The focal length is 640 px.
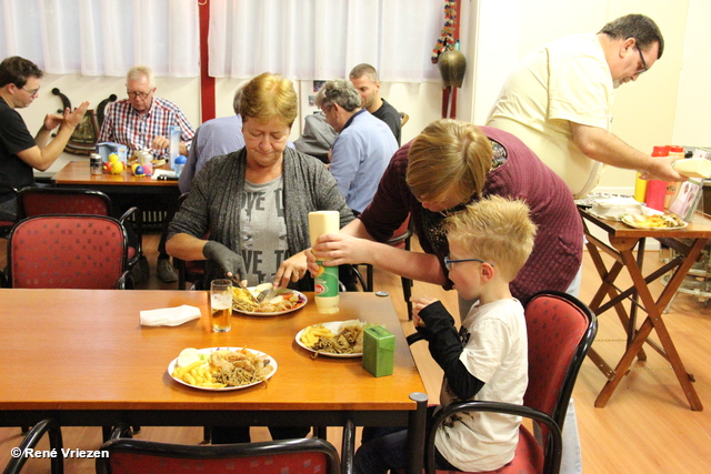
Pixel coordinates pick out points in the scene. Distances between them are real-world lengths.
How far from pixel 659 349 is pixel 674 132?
2865mm

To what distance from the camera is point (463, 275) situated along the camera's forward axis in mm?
1590

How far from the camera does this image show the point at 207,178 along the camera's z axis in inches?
88.5

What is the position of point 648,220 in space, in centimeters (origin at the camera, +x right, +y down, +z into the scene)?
(132, -8, 290)

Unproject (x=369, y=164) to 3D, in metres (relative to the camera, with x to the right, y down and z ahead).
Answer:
(0.08, -0.43, 3.83)

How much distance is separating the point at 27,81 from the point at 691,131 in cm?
499

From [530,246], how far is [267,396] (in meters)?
0.73

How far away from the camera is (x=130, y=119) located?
5.05m

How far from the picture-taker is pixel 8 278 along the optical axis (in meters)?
2.54

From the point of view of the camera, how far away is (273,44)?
595 centimetres

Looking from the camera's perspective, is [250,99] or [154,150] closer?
[250,99]

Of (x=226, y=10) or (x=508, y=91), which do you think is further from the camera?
(x=226, y=10)

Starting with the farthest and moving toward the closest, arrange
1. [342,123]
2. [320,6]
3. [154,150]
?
1. [320,6]
2. [154,150]
3. [342,123]

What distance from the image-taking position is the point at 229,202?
2.21 m

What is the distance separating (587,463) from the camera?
2541 millimetres

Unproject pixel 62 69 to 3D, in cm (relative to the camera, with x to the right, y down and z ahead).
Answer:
(-264, -151, 579)

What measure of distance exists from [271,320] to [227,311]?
0.51ft

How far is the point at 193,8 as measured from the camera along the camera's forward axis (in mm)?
5863

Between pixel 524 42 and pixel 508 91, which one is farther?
pixel 524 42

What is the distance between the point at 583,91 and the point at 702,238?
2.86 ft

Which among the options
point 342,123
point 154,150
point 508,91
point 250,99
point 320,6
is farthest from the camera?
point 320,6

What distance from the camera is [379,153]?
3.83 meters

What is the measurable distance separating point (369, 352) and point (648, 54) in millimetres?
2101
